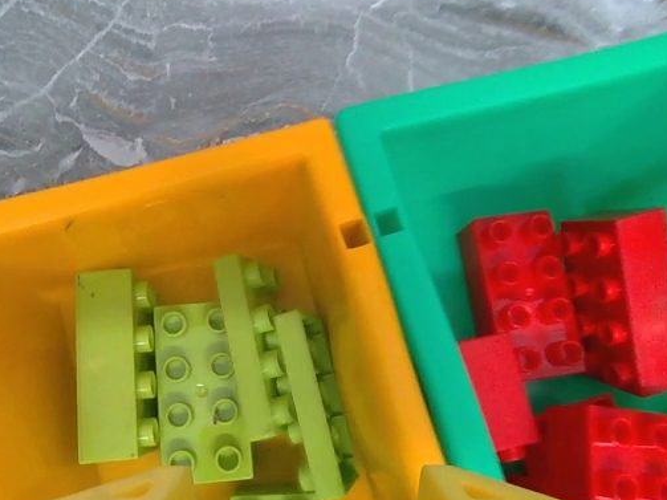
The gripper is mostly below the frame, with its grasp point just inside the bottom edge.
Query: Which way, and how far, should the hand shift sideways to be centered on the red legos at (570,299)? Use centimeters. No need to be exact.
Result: right by 10 cm
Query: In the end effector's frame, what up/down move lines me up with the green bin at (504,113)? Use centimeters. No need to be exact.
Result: up by 6 cm
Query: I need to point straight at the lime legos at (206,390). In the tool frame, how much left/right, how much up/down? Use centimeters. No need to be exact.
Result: left by 3 cm, down by 4 cm
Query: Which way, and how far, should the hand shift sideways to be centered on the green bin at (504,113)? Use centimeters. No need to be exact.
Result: right by 6 cm
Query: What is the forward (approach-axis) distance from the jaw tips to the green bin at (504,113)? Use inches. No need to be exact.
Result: around 3 in
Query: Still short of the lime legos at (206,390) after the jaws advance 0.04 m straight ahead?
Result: yes
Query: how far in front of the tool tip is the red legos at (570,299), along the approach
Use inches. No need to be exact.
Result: around 4 in
